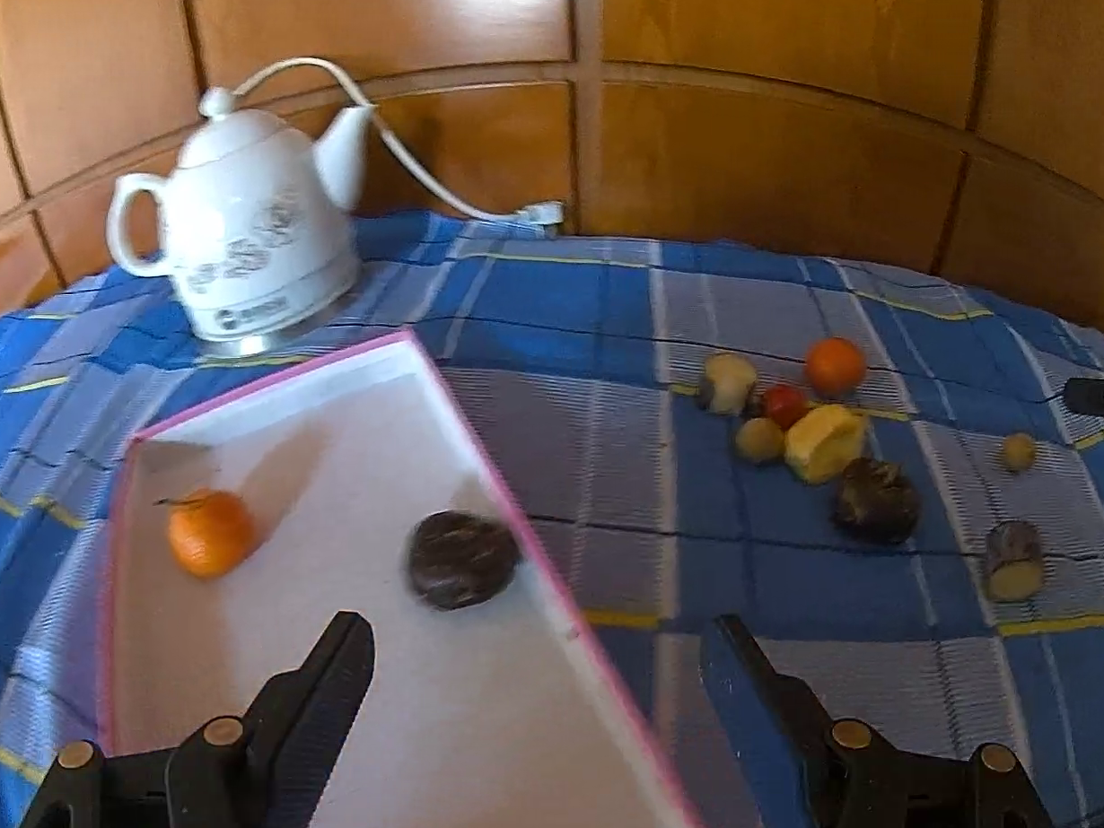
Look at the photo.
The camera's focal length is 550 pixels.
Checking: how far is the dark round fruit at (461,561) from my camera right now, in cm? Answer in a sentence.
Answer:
The range from the camera to the dark round fruit at (461,561) is 20.1 centimeters.
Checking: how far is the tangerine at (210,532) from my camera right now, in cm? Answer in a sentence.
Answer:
The range from the camera to the tangerine at (210,532) is 21.2 centimeters.
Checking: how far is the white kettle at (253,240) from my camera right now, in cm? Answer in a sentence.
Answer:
The range from the camera to the white kettle at (253,240) is 30.9 centimeters.
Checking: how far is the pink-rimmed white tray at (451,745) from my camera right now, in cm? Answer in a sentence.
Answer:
The range from the camera to the pink-rimmed white tray at (451,745) is 17.6 centimeters.
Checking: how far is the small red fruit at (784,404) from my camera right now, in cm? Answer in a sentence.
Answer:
The range from the camera to the small red fruit at (784,404) is 27.9 centimeters.
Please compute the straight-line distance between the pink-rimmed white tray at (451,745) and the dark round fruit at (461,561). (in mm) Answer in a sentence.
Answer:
The direct distance between the pink-rimmed white tray at (451,745) and the dark round fruit at (461,561) works out to 68 millimeters.
